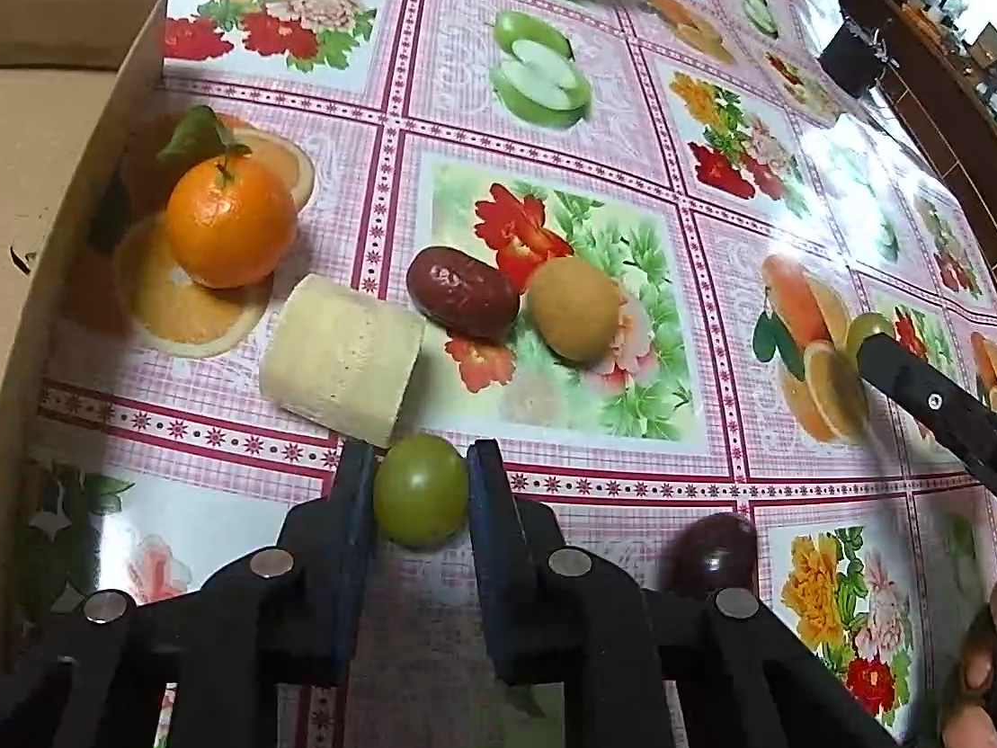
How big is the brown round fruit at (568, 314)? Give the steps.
Actual size ~ 2.5 cm
Opposite edges: (549, 346), (596, 268)
Apparent size = sqrt((596 - 549)**2 + (346 - 268)**2) = 91 px
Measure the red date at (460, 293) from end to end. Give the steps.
Actual size ~ 3.1 cm
Opposite edges: (409, 268), (514, 320)
Apparent size = sqrt((514 - 409)**2 + (320 - 268)**2) = 117 px
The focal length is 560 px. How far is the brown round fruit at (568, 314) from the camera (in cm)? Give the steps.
Depth = focal length * actual size / apparent size = 560 * 2.5 / 91 = 15.4 cm
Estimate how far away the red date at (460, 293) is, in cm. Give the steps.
Depth = focal length * actual size / apparent size = 560 * 3.1 / 117 = 14.8 cm
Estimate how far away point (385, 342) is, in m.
0.116
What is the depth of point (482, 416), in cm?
14.3
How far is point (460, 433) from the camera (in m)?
0.139
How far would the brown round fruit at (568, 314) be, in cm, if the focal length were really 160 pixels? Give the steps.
Depth = focal length * actual size / apparent size = 160 * 2.5 / 91 = 4.4 cm
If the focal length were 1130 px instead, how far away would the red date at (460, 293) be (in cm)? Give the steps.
Depth = focal length * actual size / apparent size = 1130 * 3.1 / 117 = 29.9 cm
